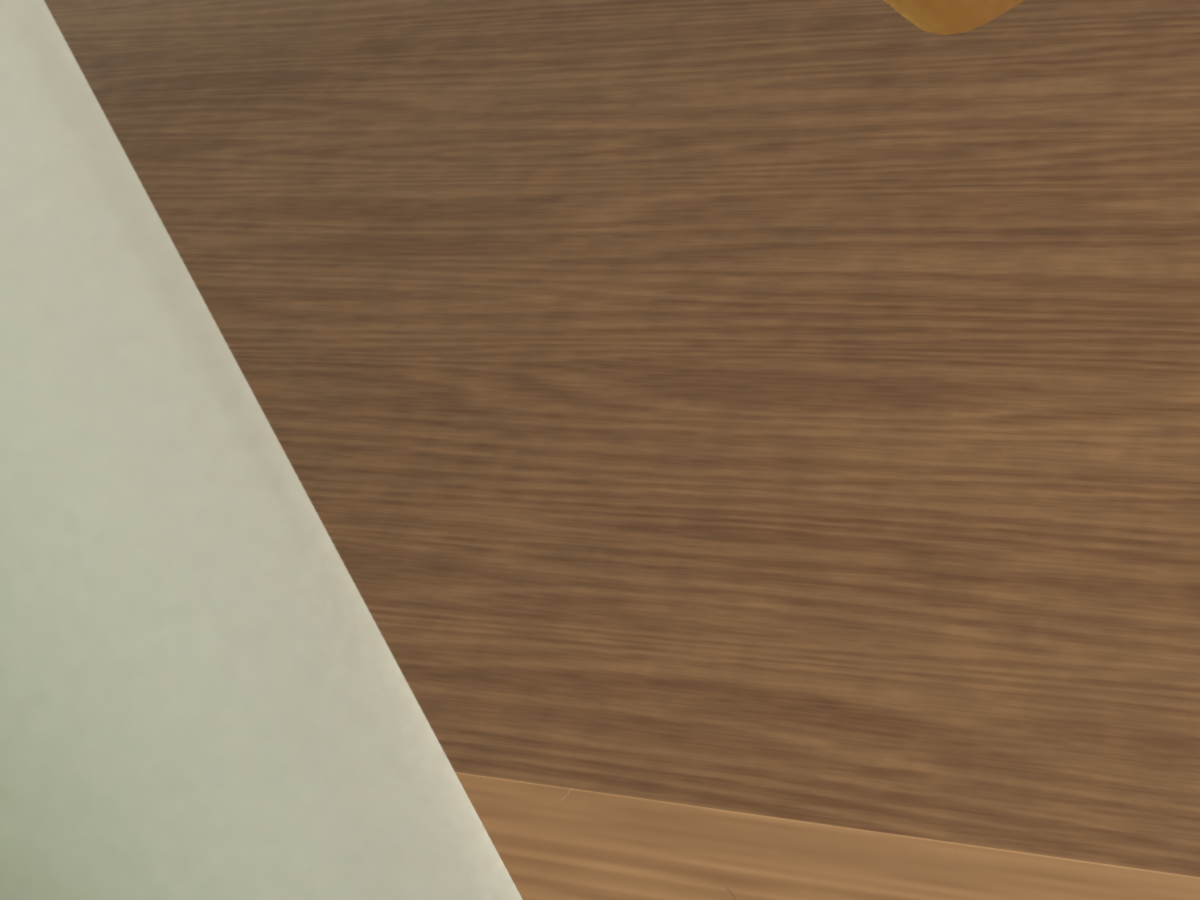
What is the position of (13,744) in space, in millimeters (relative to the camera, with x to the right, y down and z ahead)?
(-55, 28, 199)

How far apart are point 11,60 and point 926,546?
1772mm

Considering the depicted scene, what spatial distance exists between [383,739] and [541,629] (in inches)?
69.20

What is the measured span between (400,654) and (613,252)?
0.604 meters

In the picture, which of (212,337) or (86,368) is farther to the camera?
(212,337)

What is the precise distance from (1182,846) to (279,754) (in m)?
1.488

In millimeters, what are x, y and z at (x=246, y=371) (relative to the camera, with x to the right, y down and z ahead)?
(-410, -91, 2454)

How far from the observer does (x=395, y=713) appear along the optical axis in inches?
9.55

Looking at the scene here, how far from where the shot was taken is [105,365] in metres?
0.192

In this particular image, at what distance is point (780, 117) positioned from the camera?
8.212ft

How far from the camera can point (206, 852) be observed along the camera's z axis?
0.215 metres

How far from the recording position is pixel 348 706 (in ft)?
0.755

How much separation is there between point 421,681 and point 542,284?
0.588 metres

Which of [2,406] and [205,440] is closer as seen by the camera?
[2,406]

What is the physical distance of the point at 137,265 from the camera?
0.197 meters

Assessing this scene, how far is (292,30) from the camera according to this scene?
10.037ft

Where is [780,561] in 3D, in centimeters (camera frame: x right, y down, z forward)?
(16.7, 10.3, 195.8)

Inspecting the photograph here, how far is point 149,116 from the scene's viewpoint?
9.838ft

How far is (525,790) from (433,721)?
4.182 feet

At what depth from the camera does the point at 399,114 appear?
278.5 centimetres
